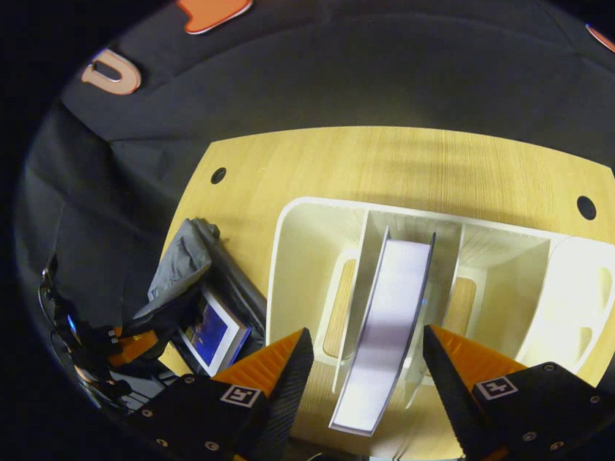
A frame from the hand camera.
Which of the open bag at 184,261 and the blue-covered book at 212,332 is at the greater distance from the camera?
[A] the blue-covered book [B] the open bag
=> B
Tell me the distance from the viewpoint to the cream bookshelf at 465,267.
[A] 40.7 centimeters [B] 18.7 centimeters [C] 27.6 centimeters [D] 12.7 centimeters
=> C
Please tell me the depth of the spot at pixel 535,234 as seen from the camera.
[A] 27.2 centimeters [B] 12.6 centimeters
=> B
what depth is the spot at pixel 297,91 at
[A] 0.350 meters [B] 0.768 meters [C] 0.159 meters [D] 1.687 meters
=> A
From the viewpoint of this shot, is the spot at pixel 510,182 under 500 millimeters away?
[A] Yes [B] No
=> A
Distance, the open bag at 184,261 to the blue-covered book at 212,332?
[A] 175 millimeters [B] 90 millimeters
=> A
